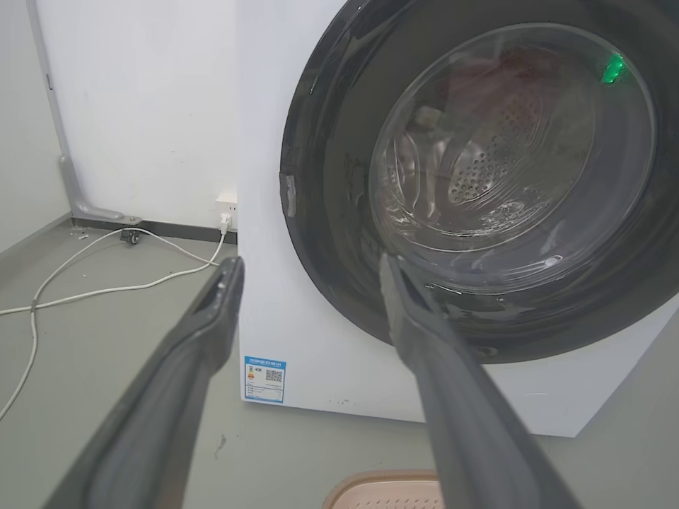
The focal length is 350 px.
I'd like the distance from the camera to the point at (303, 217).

roughly 422 mm

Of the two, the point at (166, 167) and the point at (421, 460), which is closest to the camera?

the point at (421, 460)

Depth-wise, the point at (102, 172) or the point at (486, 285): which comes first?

the point at (486, 285)

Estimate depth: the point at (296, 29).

roughly 343 mm

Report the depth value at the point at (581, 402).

roughly 634 mm

